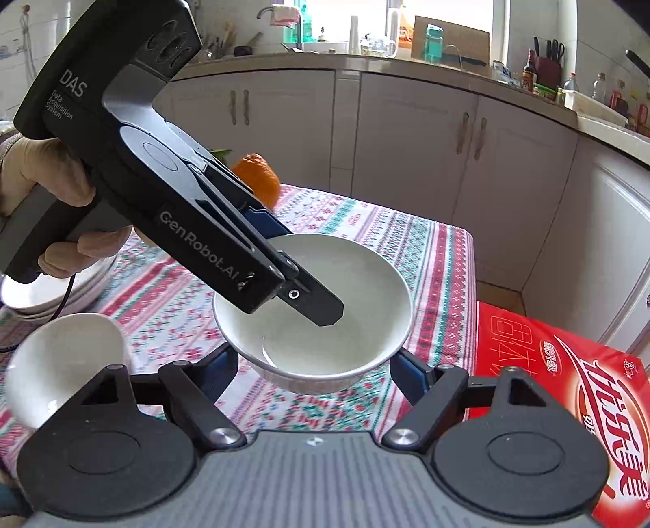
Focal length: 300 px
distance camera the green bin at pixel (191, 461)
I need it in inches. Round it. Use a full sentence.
I can't tell, because I don't see any green bin.
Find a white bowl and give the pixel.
(358, 293)
